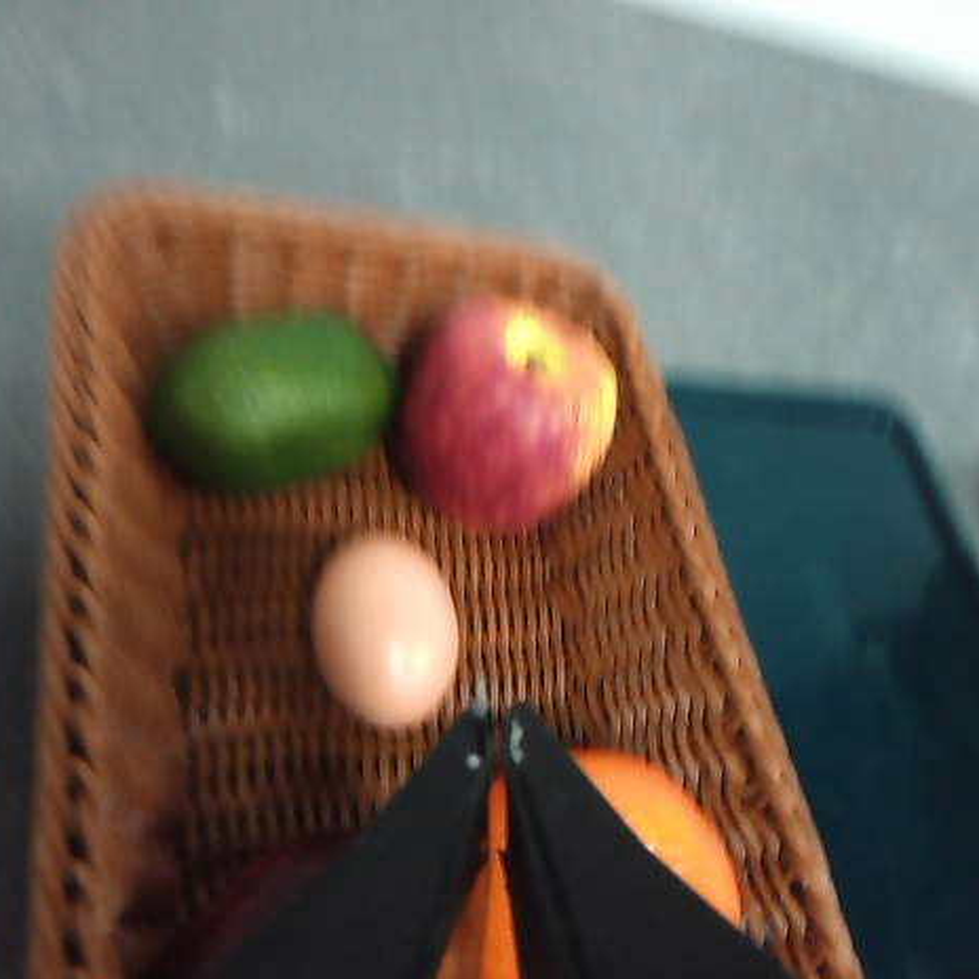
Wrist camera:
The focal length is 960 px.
1. Would the red-yellow apple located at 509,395 be narrow enough to fit between fingers spread 0.1 metres apart?
yes
2. The orange located at 663,817 doesn't move. Which direction in the frame, up or down, does the red-yellow apple have to travel to reach it?
down
3. Please state how far the orange located at 663,817 has to travel left/right, up/down and forward/back, in directions relative to the camera, to get to the basket located at 199,750.
left 0.128 metres / up 0.012 metres / forward 0.023 metres
4. Toward the orange located at 663,817: must the red-yellow apple shift left or right in the frame?
right
